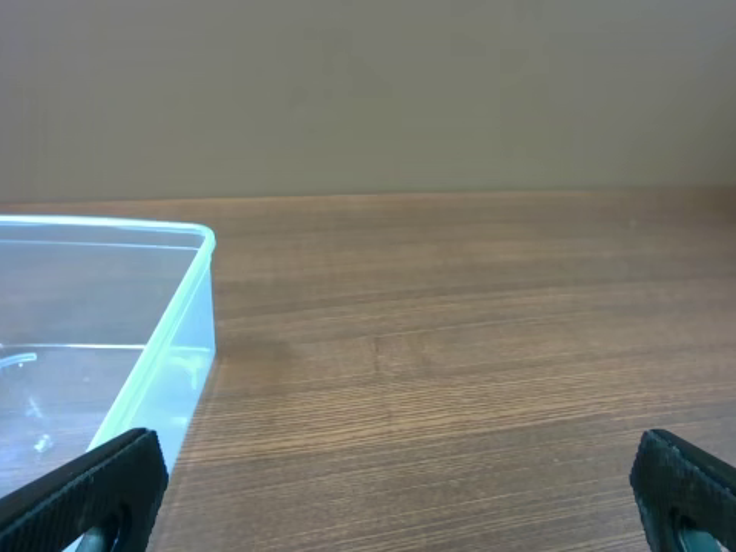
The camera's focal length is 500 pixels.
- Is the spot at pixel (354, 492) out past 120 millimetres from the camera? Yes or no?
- Yes.
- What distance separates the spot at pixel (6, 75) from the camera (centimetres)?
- 51.1 centimetres.
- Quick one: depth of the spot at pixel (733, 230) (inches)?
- 22.8 inches.
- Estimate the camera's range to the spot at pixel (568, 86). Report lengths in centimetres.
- 59.2 centimetres.
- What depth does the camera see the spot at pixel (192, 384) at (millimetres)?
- 310 millimetres.
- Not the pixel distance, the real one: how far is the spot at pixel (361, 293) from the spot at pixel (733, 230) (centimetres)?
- 48.1 centimetres.
